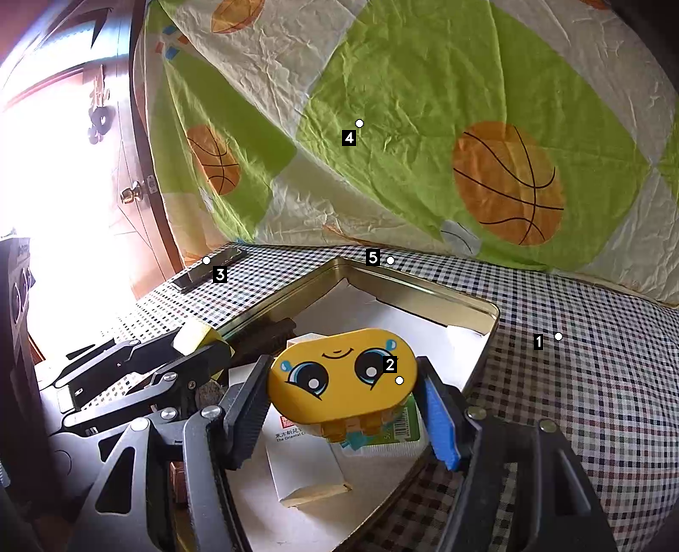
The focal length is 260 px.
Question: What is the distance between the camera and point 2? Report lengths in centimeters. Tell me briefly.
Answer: Maybe 9.6 cm.

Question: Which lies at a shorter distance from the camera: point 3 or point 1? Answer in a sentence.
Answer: The nearer one is point 1.

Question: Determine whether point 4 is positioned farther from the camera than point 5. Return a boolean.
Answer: False

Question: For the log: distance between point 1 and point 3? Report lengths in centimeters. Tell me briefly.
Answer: 60.0 cm or so.

